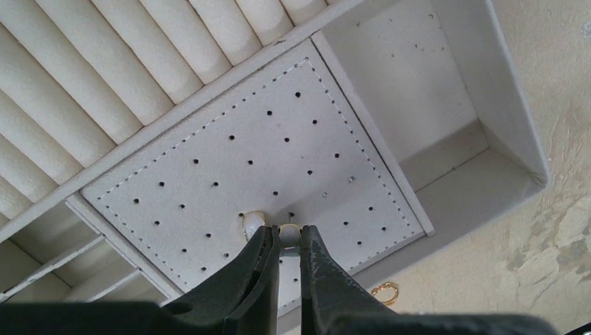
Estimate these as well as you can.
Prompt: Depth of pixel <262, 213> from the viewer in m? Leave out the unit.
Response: 0.154

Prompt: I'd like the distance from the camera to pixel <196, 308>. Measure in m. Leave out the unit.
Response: 0.070

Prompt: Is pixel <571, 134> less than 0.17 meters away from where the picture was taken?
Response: no

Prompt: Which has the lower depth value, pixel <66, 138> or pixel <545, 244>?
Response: pixel <66, 138>

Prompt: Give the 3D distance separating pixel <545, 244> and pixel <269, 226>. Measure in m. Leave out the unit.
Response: 0.236

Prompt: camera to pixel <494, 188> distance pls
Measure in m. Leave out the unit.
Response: 0.162

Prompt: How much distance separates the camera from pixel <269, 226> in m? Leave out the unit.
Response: 0.142

